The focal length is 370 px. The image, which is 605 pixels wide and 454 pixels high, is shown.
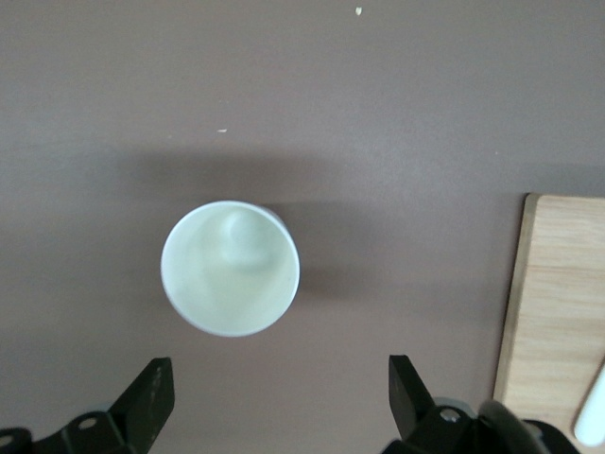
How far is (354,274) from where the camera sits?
0.283 meters

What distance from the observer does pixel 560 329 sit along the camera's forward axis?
27.1cm

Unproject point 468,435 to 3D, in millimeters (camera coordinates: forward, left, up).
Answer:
(96, -43, -55)

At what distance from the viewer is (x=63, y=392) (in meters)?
0.302

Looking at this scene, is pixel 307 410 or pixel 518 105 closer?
pixel 518 105

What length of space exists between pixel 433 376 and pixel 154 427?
0.234 m

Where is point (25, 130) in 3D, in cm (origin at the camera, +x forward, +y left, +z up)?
(26.9, 20.7, 7.3)

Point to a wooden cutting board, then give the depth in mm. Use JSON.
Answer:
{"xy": [557, 313], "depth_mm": 270}

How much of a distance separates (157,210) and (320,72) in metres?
0.158

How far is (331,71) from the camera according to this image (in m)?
0.259

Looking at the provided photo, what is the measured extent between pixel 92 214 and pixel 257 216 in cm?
12.8

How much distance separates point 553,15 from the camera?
0.823 feet

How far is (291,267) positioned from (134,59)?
7.42 inches

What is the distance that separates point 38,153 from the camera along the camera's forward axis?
27.1 centimetres

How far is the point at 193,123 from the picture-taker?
0.266 metres

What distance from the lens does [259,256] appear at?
279 mm
